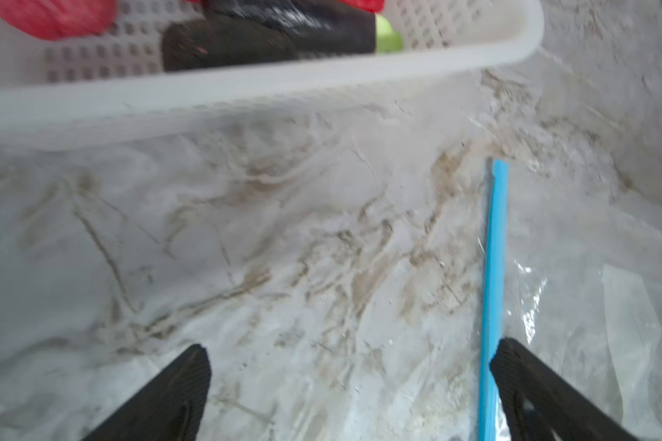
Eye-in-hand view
Question: Which way should the eggplant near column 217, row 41 slide to get farther from the centre of the photo, right or left?
Answer: Left

Question: With col = int(2 * x / width), which index would the eggplant get, column 0 or column 1?
Answer: Column 0

